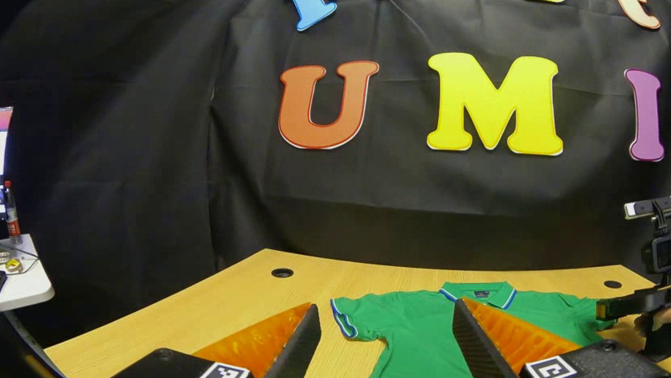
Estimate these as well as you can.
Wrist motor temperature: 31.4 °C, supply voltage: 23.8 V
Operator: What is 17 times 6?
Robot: 102
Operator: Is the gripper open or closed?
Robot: It's open
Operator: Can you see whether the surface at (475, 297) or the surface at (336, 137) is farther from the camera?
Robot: The surface at (336, 137)
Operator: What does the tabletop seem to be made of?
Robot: It seems to be made of light wood or a wood-look laminate.
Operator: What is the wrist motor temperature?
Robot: 31.4 °C
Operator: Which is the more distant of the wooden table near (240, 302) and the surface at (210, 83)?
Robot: The surface at (210, 83)
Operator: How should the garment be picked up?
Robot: Pinch the fabric gently and lift slowly
